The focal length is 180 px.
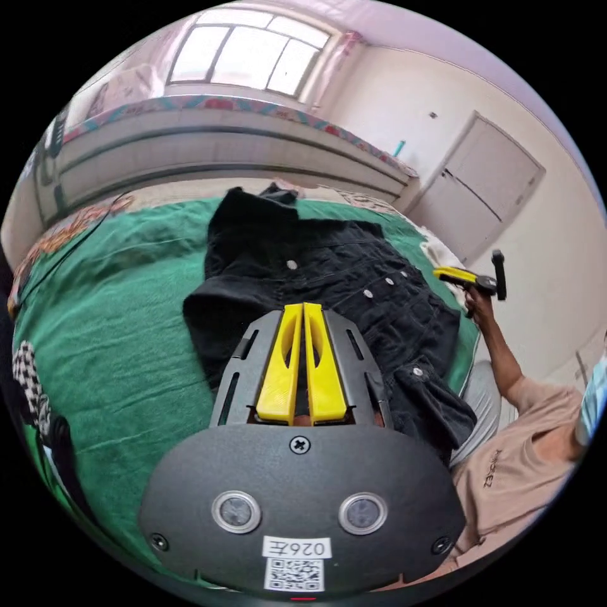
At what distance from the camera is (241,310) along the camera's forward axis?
0.287 meters

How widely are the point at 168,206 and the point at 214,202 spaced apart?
145mm

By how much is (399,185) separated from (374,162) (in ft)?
2.784

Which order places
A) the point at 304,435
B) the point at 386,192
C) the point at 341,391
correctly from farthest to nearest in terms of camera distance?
the point at 386,192
the point at 341,391
the point at 304,435

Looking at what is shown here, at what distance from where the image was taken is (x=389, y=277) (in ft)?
1.686

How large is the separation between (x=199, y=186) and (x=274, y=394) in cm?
79.4

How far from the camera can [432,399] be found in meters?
0.302

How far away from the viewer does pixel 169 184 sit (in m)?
0.481

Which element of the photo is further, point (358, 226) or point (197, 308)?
point (358, 226)

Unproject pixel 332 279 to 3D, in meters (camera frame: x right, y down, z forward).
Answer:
(0.068, -0.073, 0.434)

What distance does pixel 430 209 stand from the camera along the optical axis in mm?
1962

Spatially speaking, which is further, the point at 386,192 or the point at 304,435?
the point at 386,192

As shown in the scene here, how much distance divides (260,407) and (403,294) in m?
0.550

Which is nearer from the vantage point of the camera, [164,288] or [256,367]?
[256,367]

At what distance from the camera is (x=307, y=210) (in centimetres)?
59.0

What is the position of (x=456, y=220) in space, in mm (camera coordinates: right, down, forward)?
(2053, -1199, 1723)

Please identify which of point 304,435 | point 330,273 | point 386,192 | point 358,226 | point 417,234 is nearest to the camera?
point 304,435

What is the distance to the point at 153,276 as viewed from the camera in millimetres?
288

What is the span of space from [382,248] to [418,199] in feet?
8.064

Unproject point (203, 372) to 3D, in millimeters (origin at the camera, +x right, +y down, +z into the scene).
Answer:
(-158, 97, 238)

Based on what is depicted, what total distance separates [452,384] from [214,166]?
64.99 inches

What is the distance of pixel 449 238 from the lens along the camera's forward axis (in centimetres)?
188.3

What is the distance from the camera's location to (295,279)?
0.392 metres
